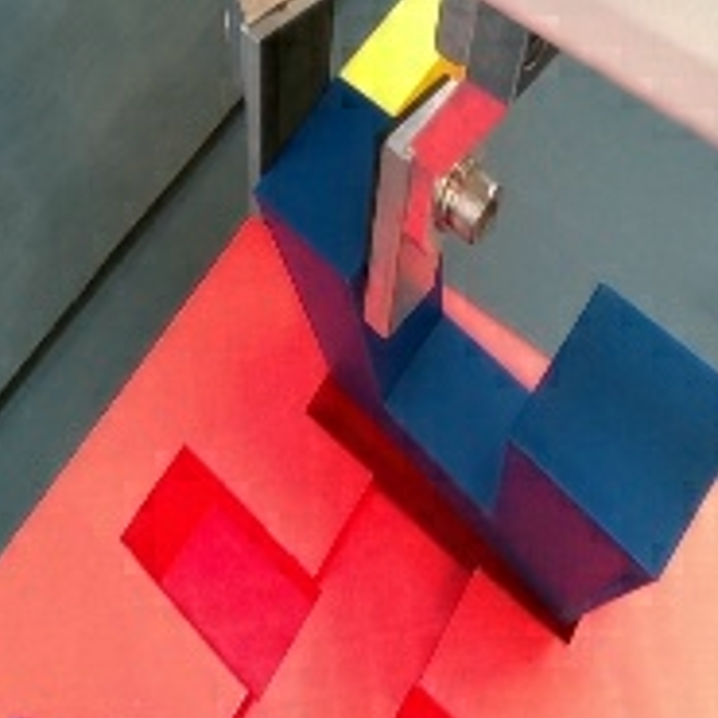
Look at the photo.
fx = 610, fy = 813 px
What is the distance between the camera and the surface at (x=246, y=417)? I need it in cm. Around 22.4 cm.
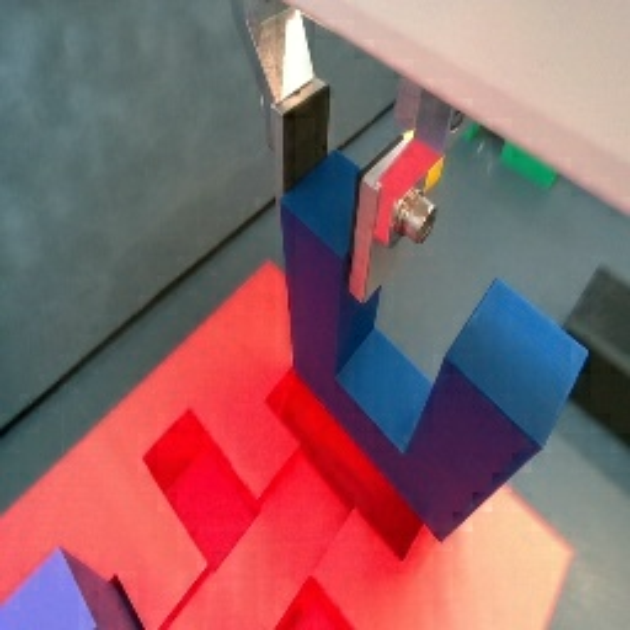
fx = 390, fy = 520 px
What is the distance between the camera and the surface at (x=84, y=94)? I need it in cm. Around 30.7 cm.
